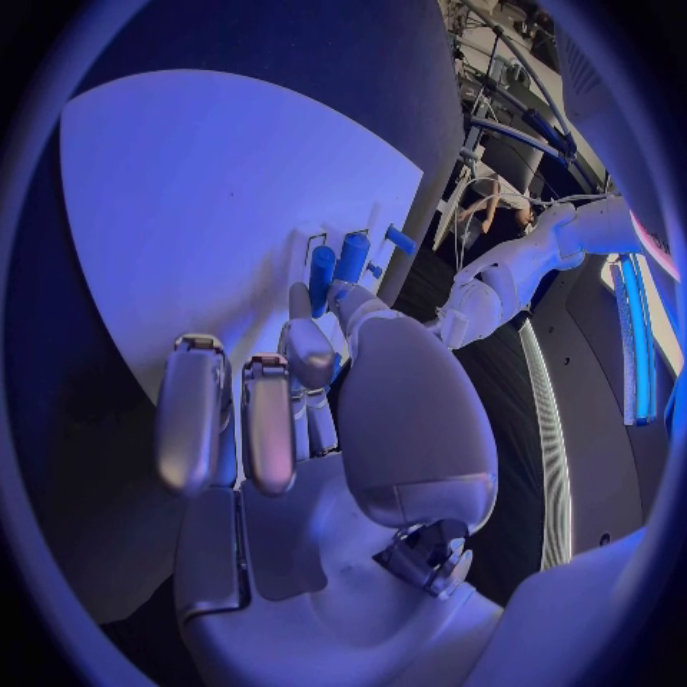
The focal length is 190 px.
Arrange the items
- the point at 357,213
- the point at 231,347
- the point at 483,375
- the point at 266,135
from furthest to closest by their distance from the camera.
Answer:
the point at 483,375, the point at 357,213, the point at 231,347, the point at 266,135

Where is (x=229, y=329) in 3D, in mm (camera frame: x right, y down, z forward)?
(-69, -7, 112)

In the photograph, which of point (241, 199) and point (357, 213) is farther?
point (357, 213)

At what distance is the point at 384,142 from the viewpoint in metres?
0.139

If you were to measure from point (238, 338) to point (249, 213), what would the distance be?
0.221 ft

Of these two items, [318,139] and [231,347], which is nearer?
[318,139]

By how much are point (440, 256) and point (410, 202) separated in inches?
93.35

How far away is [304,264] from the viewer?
13.0 cm

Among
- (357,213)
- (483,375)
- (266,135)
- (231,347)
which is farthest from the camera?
(483,375)

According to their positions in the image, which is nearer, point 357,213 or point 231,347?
point 231,347

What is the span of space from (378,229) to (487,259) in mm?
252

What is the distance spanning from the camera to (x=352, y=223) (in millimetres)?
172

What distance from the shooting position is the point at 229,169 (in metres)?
0.063

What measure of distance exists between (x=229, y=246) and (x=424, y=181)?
0.365 m

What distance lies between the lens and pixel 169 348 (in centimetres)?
7.8

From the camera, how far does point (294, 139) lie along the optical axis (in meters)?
0.079

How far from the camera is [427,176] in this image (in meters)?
0.294

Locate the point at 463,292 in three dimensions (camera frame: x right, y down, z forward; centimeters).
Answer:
(22.8, -7.3, 30.4)

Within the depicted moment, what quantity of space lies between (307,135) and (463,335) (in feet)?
1.060

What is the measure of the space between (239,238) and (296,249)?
44 millimetres

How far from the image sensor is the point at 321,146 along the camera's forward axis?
0.094 m

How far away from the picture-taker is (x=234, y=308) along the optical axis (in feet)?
0.351

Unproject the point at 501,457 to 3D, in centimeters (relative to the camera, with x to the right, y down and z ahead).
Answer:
(112.3, 63.2, 94.6)
